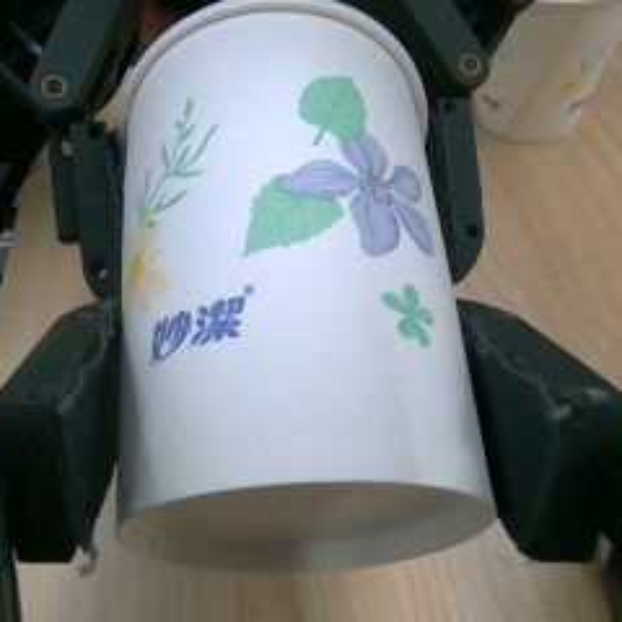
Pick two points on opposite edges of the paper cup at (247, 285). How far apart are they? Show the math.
Physical size ≈ 4.6 cm
Opposite edges: (125, 285), (449, 285)
Size in the image = 449 − 125 = 324 px
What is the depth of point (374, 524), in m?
0.07
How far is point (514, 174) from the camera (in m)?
0.29
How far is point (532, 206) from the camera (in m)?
0.28
